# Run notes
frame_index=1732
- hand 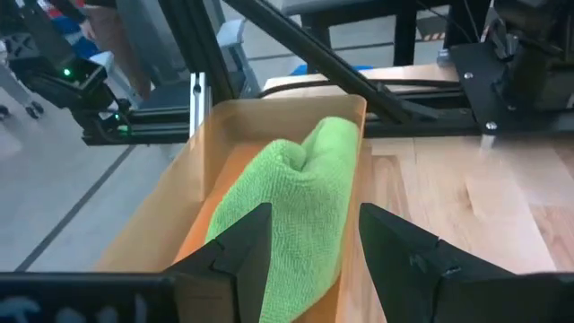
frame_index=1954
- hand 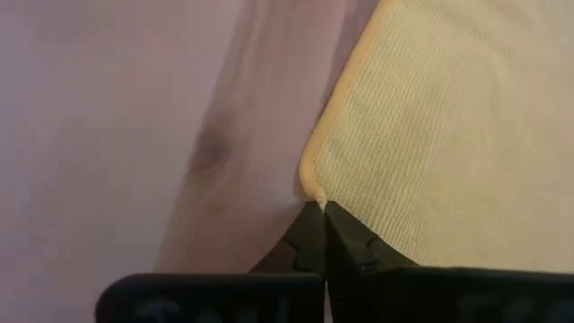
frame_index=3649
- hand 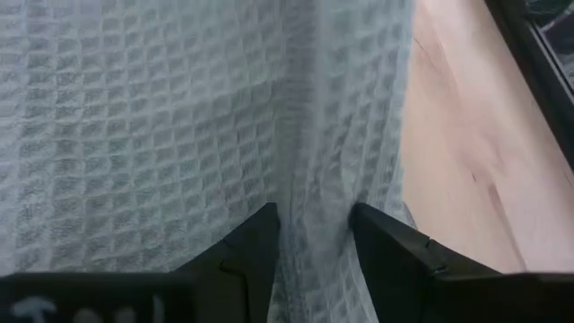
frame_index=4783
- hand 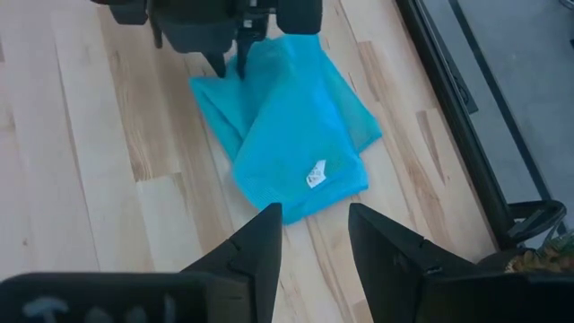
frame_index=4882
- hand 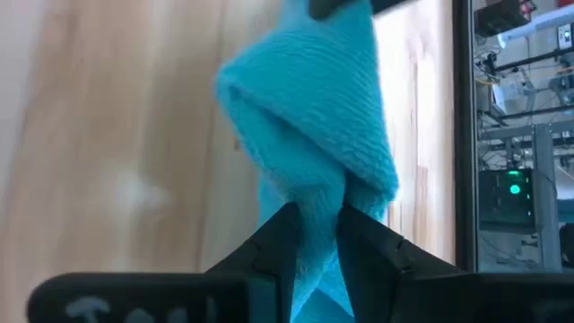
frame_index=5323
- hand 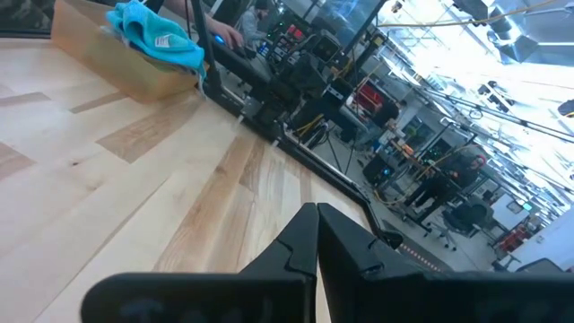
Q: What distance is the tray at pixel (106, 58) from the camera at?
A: 45cm.
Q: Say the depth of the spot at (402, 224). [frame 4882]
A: 28cm.
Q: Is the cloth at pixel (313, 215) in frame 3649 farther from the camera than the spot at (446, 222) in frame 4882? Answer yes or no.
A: No.
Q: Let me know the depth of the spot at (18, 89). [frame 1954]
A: 10cm.
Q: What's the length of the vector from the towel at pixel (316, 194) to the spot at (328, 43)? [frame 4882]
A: 5cm.
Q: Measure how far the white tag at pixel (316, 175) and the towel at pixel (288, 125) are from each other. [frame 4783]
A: 6cm.
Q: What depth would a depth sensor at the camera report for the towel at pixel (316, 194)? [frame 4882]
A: 9cm.
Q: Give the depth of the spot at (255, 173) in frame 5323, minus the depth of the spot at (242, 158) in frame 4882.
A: 38cm.
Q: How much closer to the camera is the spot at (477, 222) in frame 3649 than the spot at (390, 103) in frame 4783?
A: 23cm.
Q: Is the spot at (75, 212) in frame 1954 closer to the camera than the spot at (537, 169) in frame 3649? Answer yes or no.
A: Yes.
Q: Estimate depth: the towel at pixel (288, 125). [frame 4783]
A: 32cm.
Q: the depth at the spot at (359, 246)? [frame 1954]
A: 7cm.
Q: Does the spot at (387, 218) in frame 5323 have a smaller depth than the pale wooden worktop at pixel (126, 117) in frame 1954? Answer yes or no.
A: No.
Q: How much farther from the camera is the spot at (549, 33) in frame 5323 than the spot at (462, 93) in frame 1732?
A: 319cm.
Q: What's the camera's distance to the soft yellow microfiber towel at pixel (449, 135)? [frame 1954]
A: 13cm.
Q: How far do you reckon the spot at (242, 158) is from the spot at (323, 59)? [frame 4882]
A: 10cm.
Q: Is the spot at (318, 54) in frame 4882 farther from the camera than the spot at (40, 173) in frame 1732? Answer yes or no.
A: No.
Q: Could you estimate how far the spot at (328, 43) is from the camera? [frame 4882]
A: 8cm.
